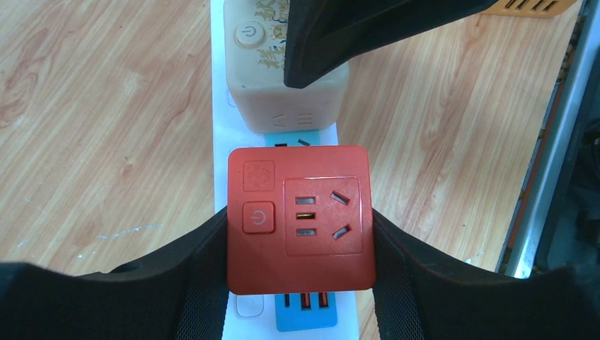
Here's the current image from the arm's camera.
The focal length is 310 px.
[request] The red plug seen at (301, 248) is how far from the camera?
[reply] 4.7 inches.
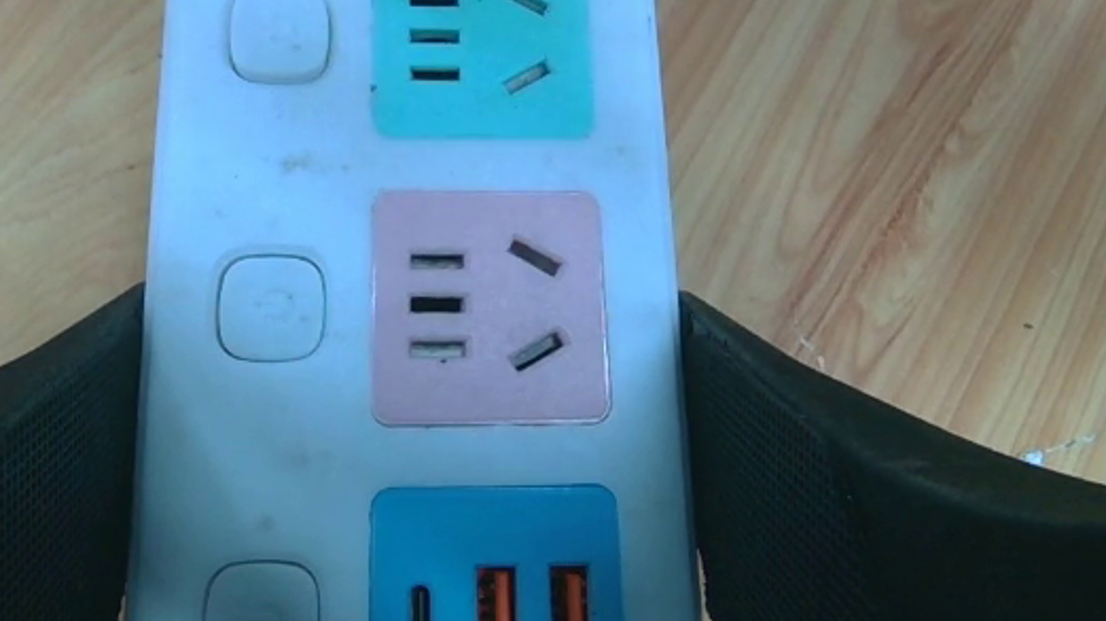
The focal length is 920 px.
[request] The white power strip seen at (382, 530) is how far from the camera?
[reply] 4.7 inches.
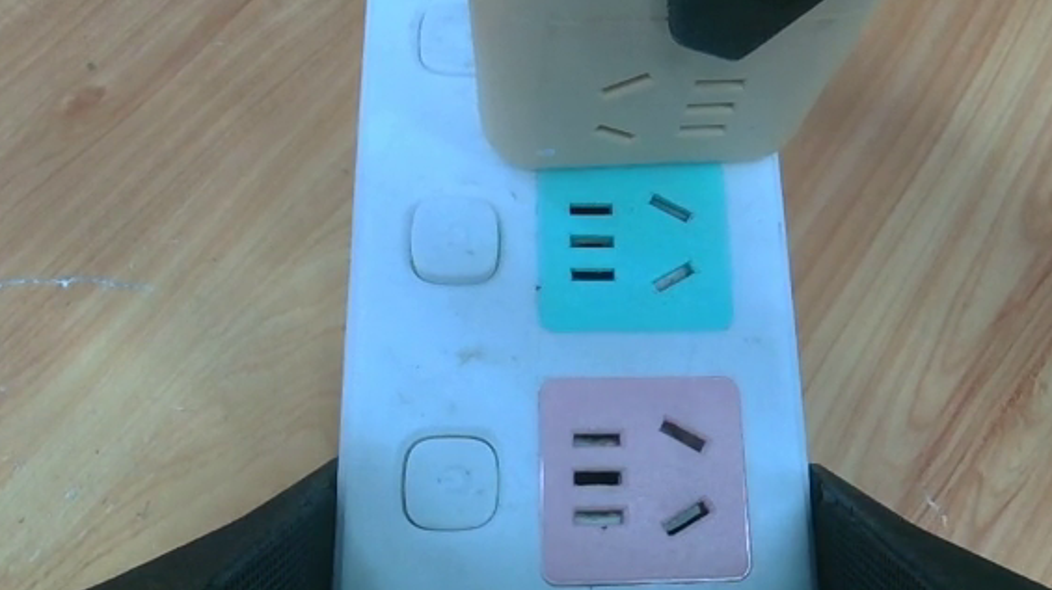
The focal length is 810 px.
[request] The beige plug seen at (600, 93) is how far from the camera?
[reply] 4.7 inches.
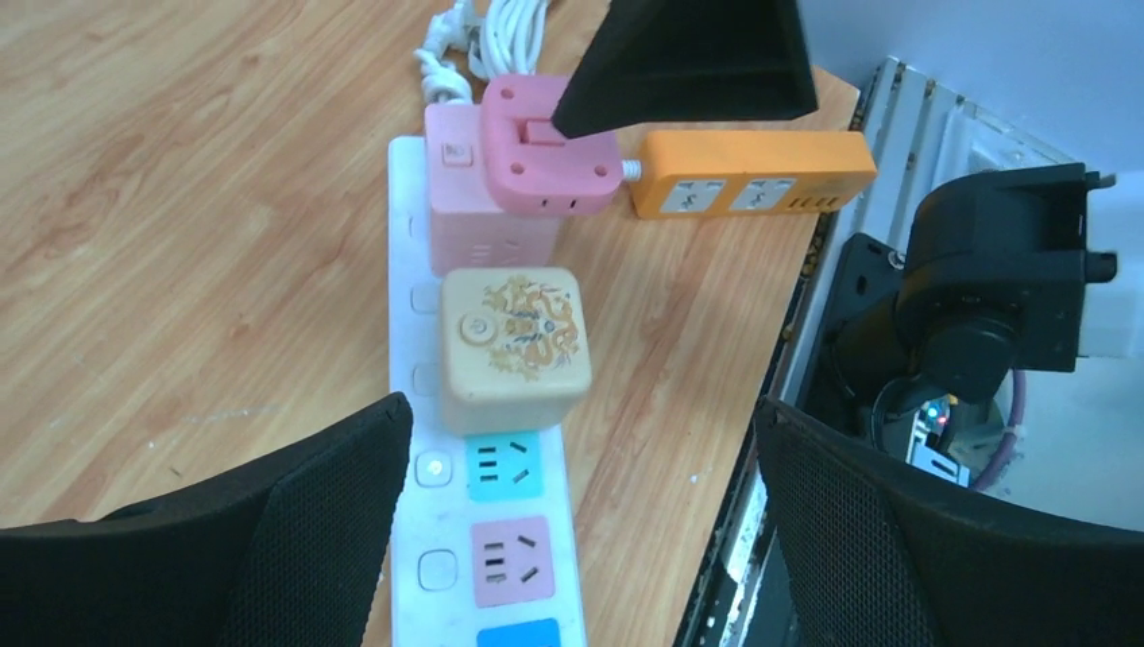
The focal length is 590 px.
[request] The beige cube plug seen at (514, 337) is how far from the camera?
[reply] 8.9 inches.
